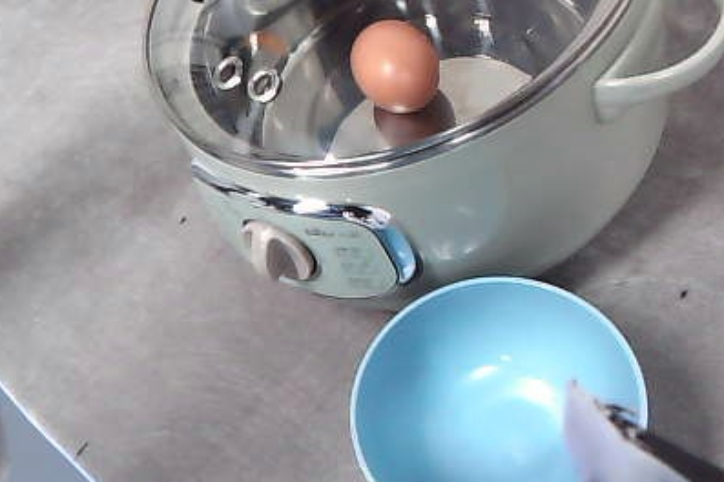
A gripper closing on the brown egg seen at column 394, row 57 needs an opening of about 4.6 cm.
